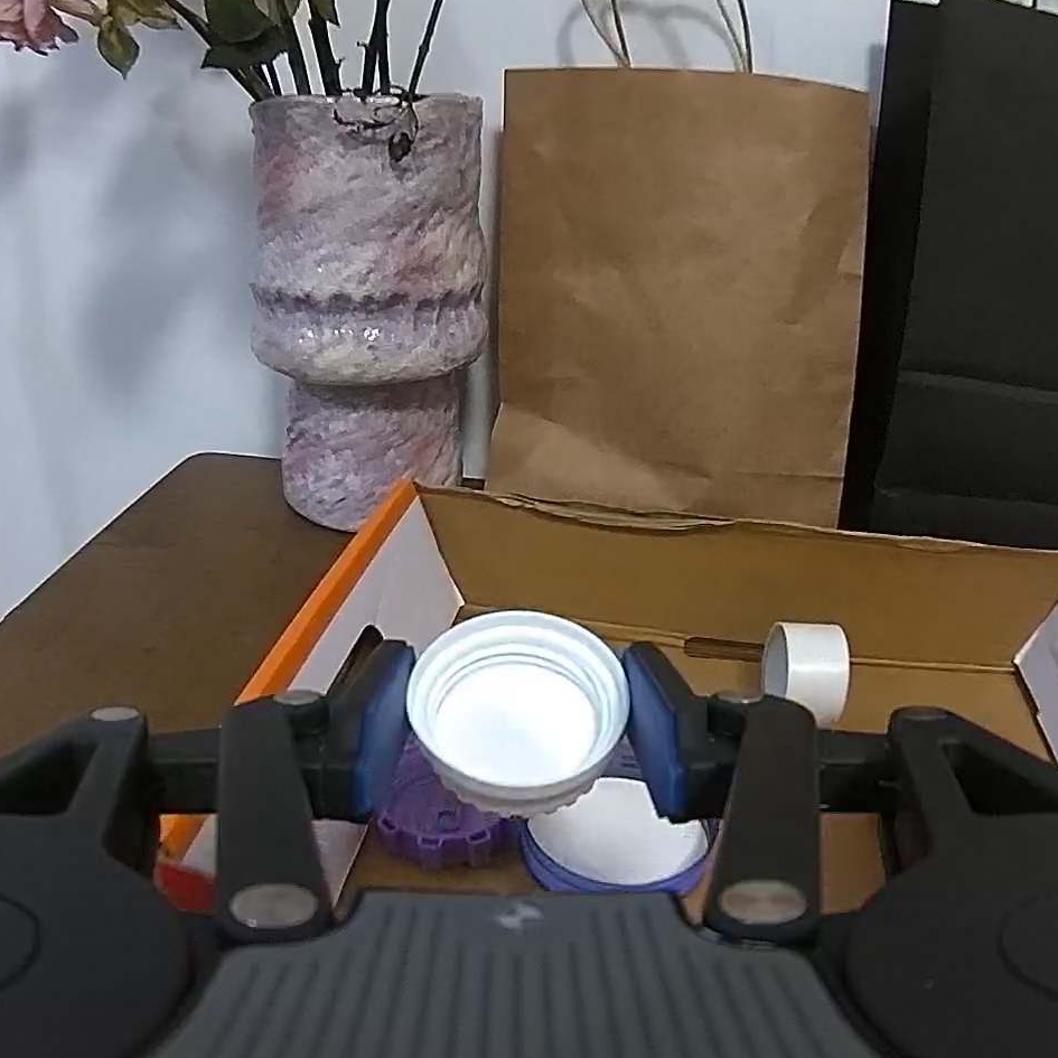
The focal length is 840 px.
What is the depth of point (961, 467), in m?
0.402
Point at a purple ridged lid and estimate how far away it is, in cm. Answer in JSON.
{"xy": [429, 827], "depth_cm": 25.2}
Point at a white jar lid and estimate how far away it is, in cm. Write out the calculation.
Location: (516, 696)
Edges: (419, 661), (610, 757)
Span in pixels = √((610 − 419)² + (757 − 661)²) = 214 px
True span ≈ 3.7 cm
Distance from the camera = focal length × true span ÷ span in pixels = 840 × 3.7 ÷ 214 = 14.5 cm
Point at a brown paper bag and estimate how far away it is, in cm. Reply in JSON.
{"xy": [679, 297], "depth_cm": 44.1}
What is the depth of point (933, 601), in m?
0.353
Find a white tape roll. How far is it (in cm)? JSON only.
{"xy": [803, 656], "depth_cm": 30.9}
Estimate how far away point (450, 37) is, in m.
0.468
